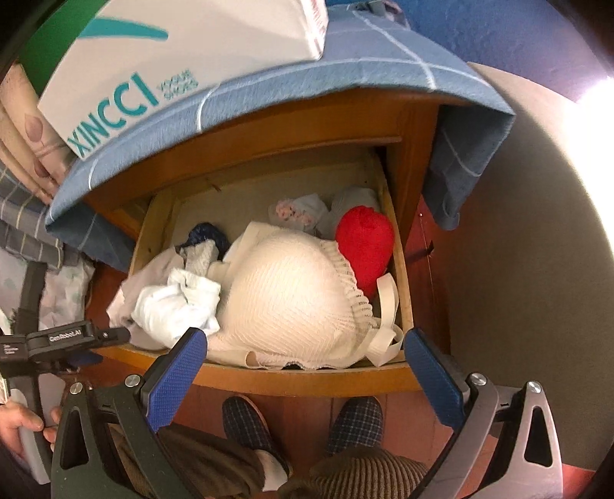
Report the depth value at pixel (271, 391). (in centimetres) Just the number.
18.3
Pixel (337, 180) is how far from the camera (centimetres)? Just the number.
32.8
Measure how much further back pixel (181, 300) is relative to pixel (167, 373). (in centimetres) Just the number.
13.7
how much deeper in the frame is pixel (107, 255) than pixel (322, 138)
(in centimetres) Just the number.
10.8
